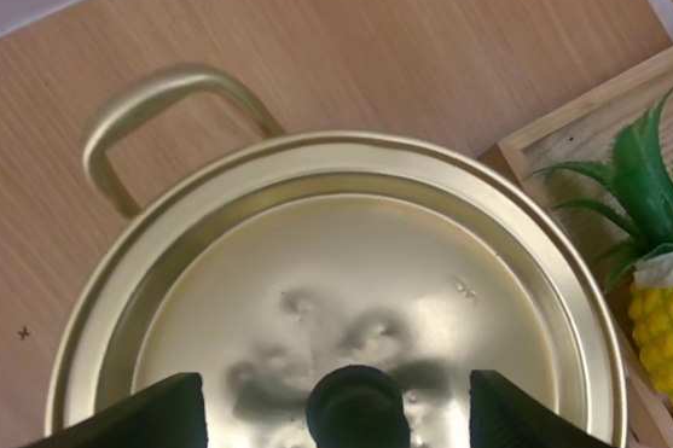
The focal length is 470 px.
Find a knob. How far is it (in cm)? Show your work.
Position in the image: (357, 424)
Edge pixels: (311, 436), (405, 415)
Span in the image = √((405 − 311)² + (436 − 415)²) = 96 px
Real span ≈ 2.4 cm
Distance = focal length × real span / span in the image = 470 × 2.4 / 96 = 11.8 cm
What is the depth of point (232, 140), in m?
0.21
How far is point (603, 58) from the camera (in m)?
0.24
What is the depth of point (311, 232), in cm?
14.8
